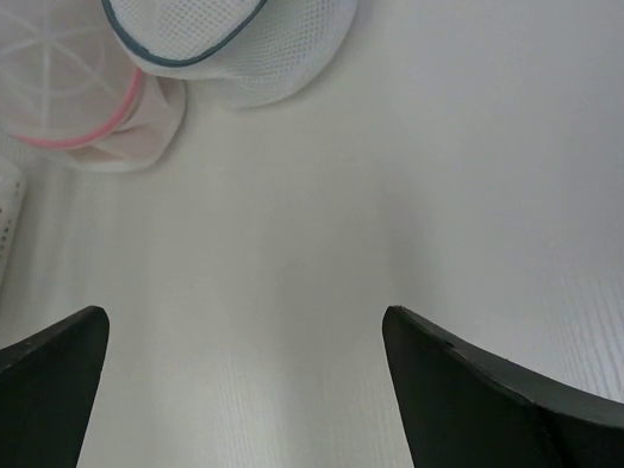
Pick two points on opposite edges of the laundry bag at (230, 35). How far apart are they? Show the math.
Actual span ≈ 17.3 cm
Endpoints: (118, 35), (344, 35)
Span in the image = 344 - 118 = 226 px
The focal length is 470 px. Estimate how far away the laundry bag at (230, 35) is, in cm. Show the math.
Distance from the camera = focal length * actual span / span in the image = 470 * 17.3 / 226 = 36.0 cm
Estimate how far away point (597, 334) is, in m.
0.273
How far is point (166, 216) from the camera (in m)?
0.441
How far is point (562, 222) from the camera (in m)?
0.290
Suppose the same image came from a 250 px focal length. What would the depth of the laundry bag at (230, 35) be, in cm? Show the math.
Distance from the camera = focal length * actual span / span in the image = 250 * 17.3 / 226 = 19.1 cm
